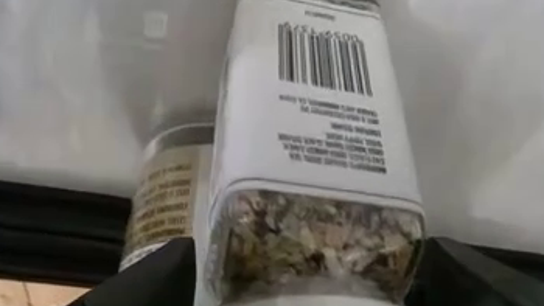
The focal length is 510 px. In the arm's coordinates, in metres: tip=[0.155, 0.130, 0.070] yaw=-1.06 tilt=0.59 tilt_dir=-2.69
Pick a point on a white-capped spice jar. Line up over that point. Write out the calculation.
White-capped spice jar: at (311, 227)
Spot straight below the gripper: (317, 263)
Error right in the image ≈ -0.002 m
Error up in the image ≈ 0.021 m
Image right, in the arm's axes = (cos(yaw), sin(yaw)) = (cos(-1.06), sin(-1.06)) = (0.489, -0.872)
Image up, in the arm's axes = (-sin(yaw), cos(yaw)) = (0.872, 0.489)
Move = error right * image right + error up * image up = -0.002 * (0.489, -0.872) + 0.021 * (0.872, 0.489) = (0.017, 0.012) m
Goal = tip + move = (0.155, 0.130) + (0.017, 0.012) = (0.172, 0.142) m
Distance to move = sqrt(0.017^2 + 0.012^2) = 0.021 m
Lined up to begin with (within 0.02 m)? 0.021 >= 0.02, so no
